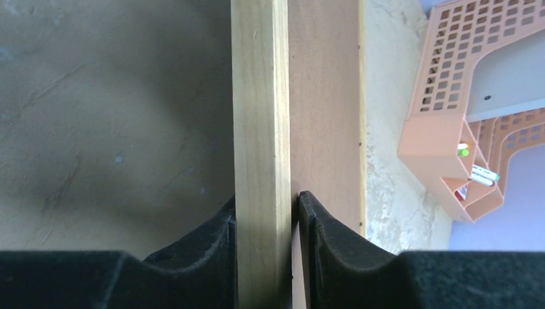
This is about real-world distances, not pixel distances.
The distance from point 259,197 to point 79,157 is 154 mm.
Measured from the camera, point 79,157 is 203 mm away.
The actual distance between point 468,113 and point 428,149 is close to 82 mm.
